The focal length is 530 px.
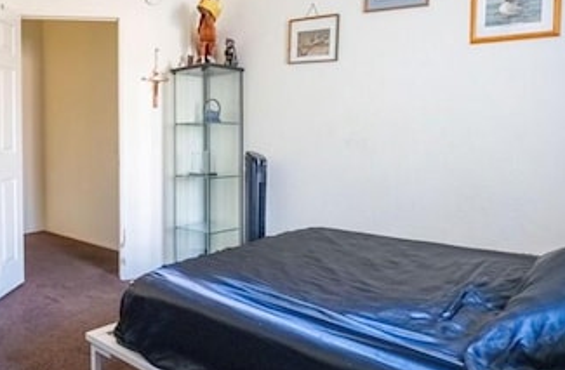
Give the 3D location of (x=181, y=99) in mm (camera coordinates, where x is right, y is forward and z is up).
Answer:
(-792, 4026, 662)

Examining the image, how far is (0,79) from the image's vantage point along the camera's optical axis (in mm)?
3270

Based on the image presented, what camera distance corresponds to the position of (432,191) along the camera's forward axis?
10.6 ft

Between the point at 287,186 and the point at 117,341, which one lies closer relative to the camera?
the point at 117,341

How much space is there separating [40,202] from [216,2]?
3.10m

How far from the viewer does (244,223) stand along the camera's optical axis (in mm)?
3860

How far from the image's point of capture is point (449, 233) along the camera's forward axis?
3203mm

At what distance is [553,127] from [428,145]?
64 centimetres

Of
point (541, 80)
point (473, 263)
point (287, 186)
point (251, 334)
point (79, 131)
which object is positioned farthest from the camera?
point (79, 131)

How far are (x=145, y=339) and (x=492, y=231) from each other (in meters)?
2.06

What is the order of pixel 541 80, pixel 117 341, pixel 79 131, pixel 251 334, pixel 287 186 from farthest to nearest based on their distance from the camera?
pixel 79 131, pixel 287 186, pixel 541 80, pixel 117 341, pixel 251 334

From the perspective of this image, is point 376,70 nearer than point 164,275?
No

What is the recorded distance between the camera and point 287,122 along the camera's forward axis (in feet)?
12.2

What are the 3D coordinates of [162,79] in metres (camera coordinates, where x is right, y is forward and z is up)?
(-0.92, 3.92, 0.81)

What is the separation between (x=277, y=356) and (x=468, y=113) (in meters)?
2.05

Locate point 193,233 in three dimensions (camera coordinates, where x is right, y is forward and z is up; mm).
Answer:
(-701, 4071, -377)

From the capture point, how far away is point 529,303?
148cm

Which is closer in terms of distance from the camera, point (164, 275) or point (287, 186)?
point (164, 275)

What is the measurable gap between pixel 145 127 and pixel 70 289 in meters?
1.28

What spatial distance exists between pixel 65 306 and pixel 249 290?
1826 millimetres

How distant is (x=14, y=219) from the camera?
137 inches

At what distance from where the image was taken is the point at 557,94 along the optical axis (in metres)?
2.88

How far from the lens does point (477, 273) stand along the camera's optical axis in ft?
7.38
